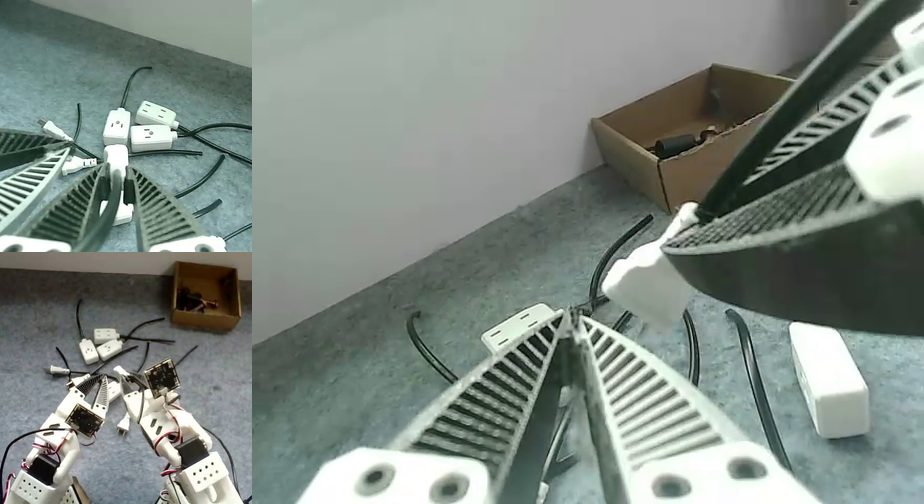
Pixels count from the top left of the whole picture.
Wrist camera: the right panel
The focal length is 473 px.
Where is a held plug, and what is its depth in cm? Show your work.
Location: (648, 279)
Edges: (646, 243), (691, 296)
Size in the image = sqrt((691 - 646)^2 + (296 - 243)^2) = 70 px
Physical size ≈ 2.0 cm
Distance from the camera = focal length * physical size / size in the image = 473 * 2.0 / 70 = 13.5 cm
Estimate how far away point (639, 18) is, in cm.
46.8
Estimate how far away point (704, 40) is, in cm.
50.6
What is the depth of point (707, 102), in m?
0.519
